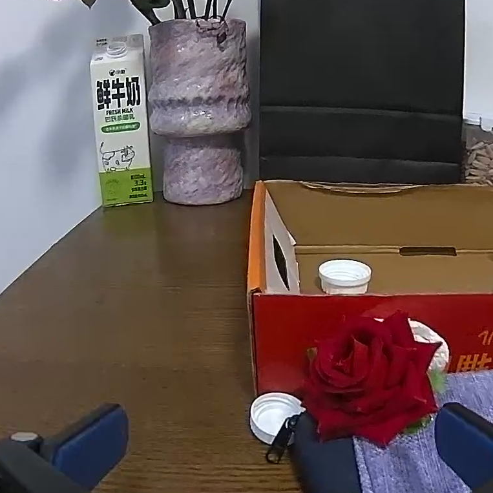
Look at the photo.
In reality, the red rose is 52 mm wide.
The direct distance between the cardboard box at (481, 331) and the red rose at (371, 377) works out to 87 mm.
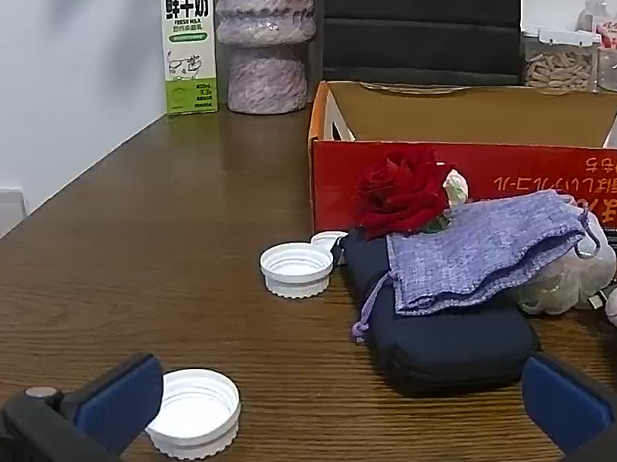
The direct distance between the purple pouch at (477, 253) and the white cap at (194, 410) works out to 142 mm.
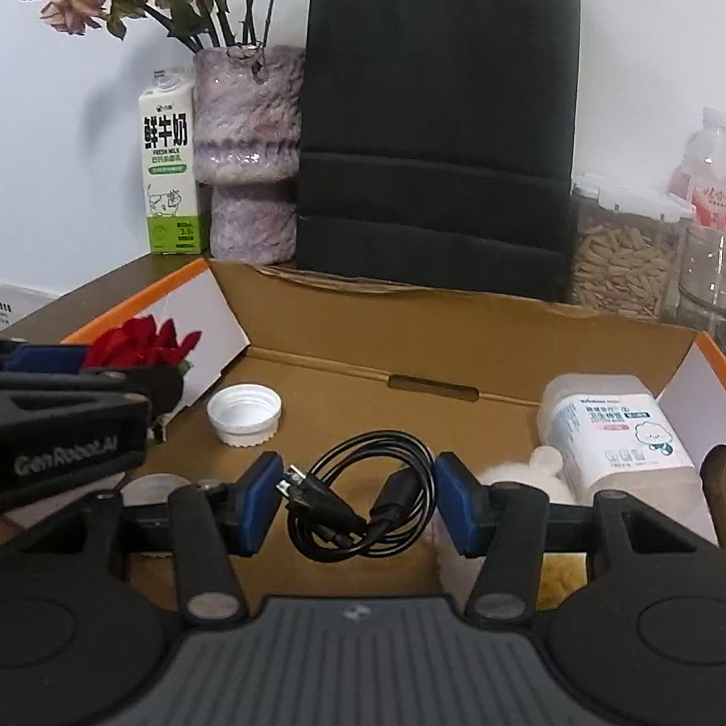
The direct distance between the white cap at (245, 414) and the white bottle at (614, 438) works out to 188 mm.
